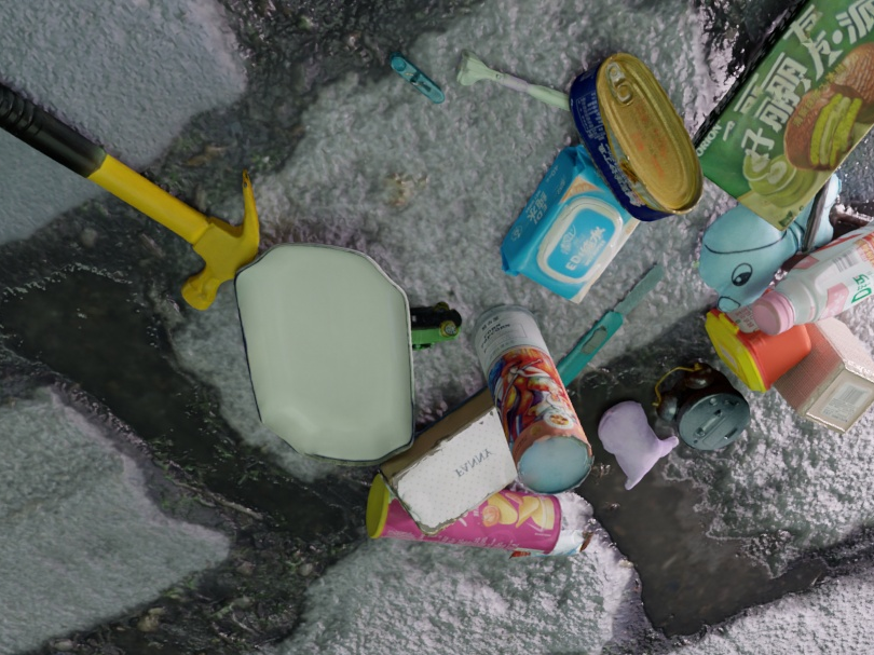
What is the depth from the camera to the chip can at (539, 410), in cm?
93.2
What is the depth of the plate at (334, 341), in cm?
93.6
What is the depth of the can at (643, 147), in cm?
86.4
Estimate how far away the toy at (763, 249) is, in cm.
98.9
